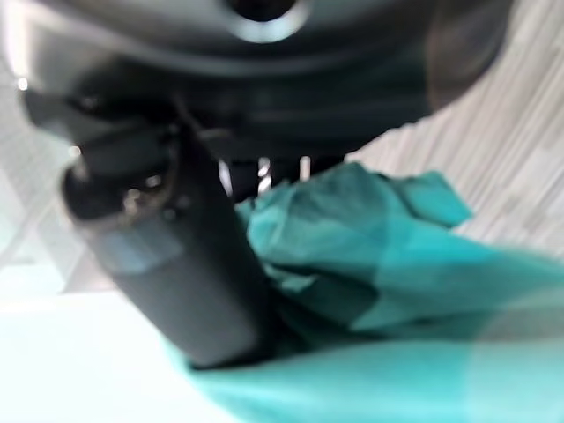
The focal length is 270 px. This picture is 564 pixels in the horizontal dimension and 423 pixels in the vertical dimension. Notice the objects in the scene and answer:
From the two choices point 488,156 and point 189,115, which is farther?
point 488,156

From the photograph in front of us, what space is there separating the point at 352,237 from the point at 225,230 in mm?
52

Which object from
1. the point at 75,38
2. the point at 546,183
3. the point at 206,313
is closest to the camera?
the point at 75,38

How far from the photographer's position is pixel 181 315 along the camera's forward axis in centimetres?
6.8

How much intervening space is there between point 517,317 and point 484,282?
13 millimetres

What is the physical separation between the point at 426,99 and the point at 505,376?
77 mm

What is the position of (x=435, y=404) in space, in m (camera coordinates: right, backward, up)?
(0.043, -0.073, -0.051)

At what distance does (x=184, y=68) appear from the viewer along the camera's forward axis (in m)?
0.048

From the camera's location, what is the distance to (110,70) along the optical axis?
48 mm

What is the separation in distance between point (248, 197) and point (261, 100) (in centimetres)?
8.4

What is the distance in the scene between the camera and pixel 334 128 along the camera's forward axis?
0.066m

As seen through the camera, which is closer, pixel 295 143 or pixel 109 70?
pixel 109 70

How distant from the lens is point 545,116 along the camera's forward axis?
2.195 ft

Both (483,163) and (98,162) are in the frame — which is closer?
(98,162)

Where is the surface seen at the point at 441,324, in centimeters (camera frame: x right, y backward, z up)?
(5.1, -8.5, -3.3)

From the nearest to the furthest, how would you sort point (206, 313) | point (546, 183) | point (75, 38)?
point (75, 38) < point (206, 313) < point (546, 183)

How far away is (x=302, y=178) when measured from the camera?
0.131m

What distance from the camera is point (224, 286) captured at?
0.067m

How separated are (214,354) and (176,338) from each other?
1.3cm

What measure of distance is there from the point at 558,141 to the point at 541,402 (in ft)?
2.893

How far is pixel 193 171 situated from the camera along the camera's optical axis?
0.057 meters

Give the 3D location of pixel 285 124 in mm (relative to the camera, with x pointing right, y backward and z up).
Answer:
(1, -64, 23)

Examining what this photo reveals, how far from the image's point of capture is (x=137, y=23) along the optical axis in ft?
0.134
